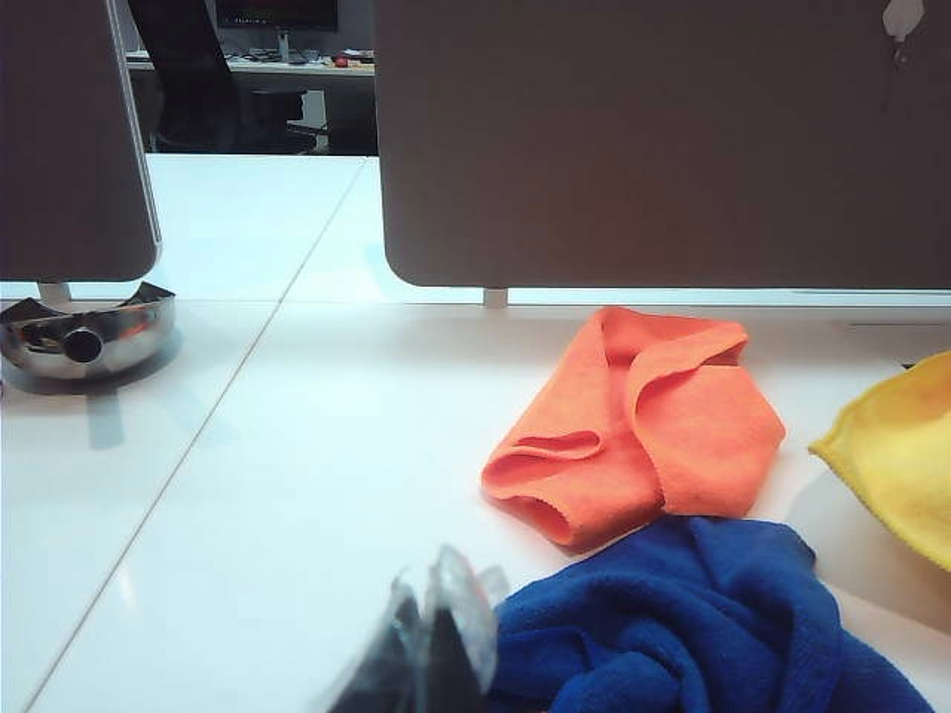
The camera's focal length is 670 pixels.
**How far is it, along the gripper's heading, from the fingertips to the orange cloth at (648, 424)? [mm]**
272

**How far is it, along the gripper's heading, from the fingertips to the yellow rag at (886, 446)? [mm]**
221

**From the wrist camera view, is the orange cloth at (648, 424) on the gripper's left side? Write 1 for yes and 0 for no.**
0

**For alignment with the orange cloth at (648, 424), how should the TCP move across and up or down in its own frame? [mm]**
103 to the right, then 152 down

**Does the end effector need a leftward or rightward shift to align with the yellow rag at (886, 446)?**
right

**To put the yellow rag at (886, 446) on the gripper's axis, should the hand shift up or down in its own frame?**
down

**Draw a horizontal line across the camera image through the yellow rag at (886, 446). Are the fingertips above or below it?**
below

